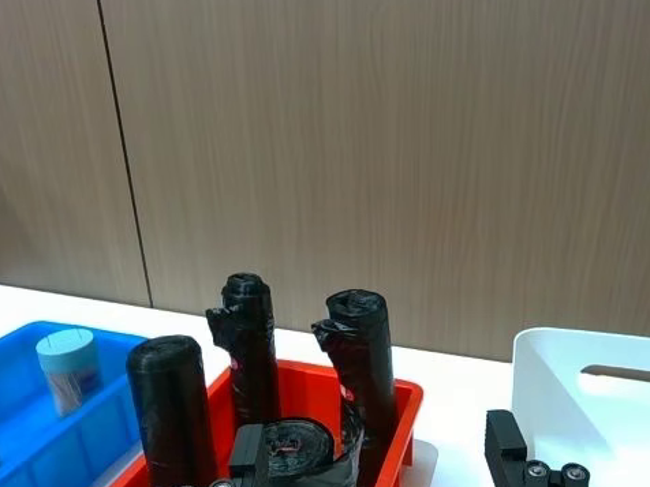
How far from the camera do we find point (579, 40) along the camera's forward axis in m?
0.486

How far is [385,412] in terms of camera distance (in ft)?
1.358

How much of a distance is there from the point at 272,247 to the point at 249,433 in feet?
1.740

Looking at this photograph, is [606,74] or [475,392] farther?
[475,392]

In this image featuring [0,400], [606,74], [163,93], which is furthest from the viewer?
[163,93]

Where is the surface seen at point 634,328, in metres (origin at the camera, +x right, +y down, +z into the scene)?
(0.332, 0.091, 0.550)

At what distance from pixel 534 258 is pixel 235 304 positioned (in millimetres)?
326

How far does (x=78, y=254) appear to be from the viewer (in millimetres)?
804

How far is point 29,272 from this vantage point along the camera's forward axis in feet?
2.794

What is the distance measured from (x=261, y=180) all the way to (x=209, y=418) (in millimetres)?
353

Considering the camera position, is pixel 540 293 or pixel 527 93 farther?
pixel 540 293

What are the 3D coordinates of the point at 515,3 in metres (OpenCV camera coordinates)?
(0.178, -0.224, 0.497)

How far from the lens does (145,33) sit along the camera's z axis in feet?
2.128

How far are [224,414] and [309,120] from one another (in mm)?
326

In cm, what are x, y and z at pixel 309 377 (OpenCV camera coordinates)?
(-1.4, 12.1, 48.2)

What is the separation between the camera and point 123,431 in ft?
1.598

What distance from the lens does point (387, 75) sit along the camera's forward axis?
56.1 centimetres

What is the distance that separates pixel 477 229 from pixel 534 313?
0.116 meters

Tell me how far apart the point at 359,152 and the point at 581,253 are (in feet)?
0.854

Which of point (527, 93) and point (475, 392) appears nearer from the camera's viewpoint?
point (527, 93)

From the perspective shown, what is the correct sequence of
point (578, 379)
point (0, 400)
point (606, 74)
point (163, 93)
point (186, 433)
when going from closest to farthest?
point (186, 433) < point (578, 379) < point (606, 74) < point (0, 400) < point (163, 93)

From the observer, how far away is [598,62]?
48.6 cm

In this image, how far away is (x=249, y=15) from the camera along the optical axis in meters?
0.596
